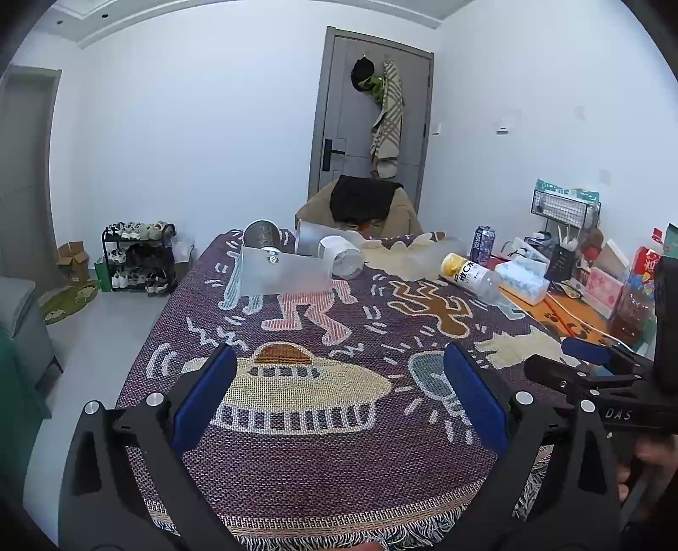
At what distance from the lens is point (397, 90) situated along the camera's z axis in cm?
152.8

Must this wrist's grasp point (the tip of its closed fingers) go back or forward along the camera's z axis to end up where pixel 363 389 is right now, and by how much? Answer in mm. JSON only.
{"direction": "forward", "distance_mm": 135}

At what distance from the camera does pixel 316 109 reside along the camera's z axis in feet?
5.268

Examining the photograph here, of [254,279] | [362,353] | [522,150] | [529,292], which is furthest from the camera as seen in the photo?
[522,150]

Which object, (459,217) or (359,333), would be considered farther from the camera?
(459,217)

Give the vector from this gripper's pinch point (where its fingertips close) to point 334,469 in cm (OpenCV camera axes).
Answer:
(-0.3, 13.2, 4.3)

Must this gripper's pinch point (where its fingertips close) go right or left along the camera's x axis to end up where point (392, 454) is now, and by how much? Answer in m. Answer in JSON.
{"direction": "right", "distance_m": 0.049}

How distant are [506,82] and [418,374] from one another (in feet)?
5.091

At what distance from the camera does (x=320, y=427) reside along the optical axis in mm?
216

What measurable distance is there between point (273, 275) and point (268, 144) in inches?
62.70

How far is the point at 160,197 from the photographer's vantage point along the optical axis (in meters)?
1.609

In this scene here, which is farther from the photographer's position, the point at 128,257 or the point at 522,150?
the point at 128,257

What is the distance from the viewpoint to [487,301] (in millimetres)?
485

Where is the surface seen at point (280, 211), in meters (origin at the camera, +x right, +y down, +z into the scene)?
(-0.432, -0.448, 1.872)

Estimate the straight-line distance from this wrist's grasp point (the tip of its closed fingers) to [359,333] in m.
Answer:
0.239

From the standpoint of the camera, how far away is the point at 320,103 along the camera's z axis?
158.6cm

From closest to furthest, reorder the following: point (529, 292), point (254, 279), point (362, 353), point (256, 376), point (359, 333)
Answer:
point (256, 376)
point (362, 353)
point (359, 333)
point (254, 279)
point (529, 292)

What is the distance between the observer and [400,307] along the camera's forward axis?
44.1 cm

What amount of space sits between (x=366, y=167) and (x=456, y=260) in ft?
4.993

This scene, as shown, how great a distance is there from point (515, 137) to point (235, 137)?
1.763m

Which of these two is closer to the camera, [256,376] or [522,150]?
[256,376]

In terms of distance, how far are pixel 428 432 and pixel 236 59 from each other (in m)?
2.199

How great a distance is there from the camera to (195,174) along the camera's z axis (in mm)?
1616

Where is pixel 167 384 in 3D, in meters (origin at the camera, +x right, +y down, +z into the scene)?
(-0.181, 0.119, 0.214)

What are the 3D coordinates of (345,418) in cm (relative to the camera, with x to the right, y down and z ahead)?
(0.6, 14.4, 22.8)

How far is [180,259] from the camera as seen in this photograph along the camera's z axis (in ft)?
5.420

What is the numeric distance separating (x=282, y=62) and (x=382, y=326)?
1954 millimetres
